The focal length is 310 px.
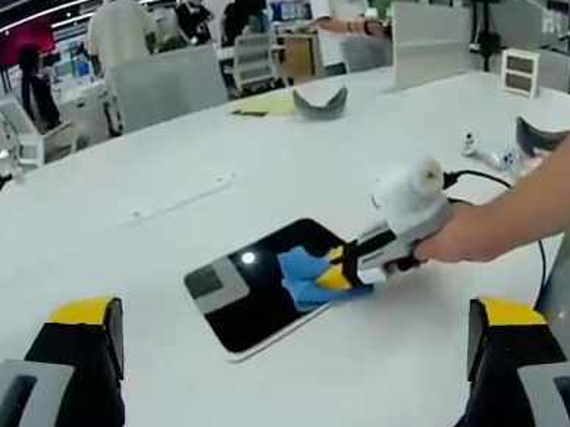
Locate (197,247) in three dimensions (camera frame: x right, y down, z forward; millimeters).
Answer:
(-142, 58, 497)

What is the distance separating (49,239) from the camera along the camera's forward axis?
52.8 centimetres

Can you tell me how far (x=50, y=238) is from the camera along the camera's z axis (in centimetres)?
53.3

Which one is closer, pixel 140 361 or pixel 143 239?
pixel 140 361

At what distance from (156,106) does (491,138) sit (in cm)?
117.0

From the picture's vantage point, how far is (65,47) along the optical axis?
15.883ft

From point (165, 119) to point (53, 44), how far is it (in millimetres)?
2041

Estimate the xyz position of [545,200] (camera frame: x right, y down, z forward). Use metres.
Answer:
(0.234, -0.001, 0.208)

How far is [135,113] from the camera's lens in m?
1.05

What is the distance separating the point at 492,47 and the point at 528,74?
955 mm

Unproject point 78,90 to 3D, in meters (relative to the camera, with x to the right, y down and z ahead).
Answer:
(-2.120, -1.161, 2.469)

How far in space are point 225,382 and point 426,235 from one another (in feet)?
0.87

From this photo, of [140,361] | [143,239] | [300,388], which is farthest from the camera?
[143,239]

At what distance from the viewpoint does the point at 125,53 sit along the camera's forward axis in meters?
1.56

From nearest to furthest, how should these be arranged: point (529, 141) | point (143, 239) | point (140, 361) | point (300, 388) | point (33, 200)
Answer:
point (300, 388), point (140, 361), point (143, 239), point (529, 141), point (33, 200)

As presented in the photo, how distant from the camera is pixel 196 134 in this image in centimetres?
92.7

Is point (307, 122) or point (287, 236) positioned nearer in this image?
point (287, 236)

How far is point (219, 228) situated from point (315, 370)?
303 mm

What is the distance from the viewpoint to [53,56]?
15.818 ft

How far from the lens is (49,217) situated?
0.60 meters

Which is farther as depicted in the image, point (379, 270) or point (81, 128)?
point (81, 128)

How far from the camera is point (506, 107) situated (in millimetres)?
913

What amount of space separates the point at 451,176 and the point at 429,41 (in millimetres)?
1202
